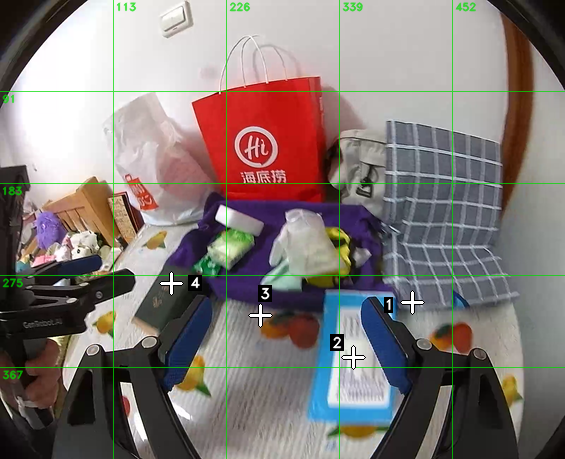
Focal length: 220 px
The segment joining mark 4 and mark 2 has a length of 27 cm.
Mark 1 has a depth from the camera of 26 cm.
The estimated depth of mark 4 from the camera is 30 cm.
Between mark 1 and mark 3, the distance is 22 cm.
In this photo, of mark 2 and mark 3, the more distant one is mark 3.
